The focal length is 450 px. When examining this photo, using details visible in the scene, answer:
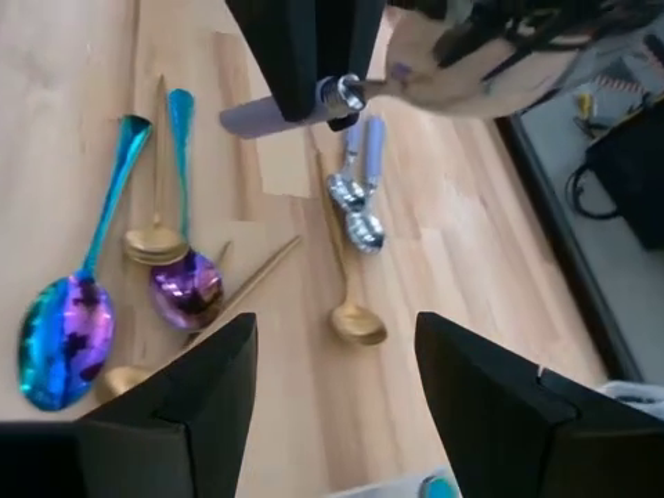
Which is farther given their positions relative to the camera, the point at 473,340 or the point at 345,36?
the point at 345,36

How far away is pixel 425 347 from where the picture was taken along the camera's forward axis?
0.104m

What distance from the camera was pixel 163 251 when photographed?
10.34 inches

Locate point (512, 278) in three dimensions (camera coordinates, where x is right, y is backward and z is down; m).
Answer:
(0.159, -0.408, 0.026)

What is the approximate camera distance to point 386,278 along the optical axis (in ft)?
1.134

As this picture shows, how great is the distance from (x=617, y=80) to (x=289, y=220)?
11.505ft

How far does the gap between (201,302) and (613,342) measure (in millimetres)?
353

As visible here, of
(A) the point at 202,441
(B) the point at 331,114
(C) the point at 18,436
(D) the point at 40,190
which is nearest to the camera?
(C) the point at 18,436

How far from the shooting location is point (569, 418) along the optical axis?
0.204 feet

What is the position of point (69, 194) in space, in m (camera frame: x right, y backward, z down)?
(-0.163, -0.267, -0.034)

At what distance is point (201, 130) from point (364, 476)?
0.866ft

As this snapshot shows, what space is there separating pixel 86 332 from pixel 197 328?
0.056 metres

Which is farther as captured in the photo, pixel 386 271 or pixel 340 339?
pixel 386 271

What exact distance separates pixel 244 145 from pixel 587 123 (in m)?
2.747

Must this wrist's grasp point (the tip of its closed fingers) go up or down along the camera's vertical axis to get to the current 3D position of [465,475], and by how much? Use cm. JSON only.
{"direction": "down", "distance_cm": 2.3}

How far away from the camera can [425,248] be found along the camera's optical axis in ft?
1.246

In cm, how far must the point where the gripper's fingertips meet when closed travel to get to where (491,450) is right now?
4.3

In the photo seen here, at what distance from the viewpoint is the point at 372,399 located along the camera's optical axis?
0.290 metres

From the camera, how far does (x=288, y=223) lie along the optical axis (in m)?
0.330

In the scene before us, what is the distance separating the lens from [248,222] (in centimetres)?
31.6

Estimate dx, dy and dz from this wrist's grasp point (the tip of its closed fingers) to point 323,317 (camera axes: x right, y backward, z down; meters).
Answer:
(-0.009, -0.195, 0.027)

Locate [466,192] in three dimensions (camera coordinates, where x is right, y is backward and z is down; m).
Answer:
(0.128, -0.440, -0.053)

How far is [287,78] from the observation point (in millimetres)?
138

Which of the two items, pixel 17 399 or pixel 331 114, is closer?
pixel 331 114

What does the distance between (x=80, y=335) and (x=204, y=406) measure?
19.3 centimetres

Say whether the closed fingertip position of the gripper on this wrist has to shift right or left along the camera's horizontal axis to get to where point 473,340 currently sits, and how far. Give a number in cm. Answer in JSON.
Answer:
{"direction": "right", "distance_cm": 2.5}

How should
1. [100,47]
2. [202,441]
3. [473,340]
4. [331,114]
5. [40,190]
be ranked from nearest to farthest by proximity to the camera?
1. [202,441]
2. [473,340]
3. [331,114]
4. [40,190]
5. [100,47]
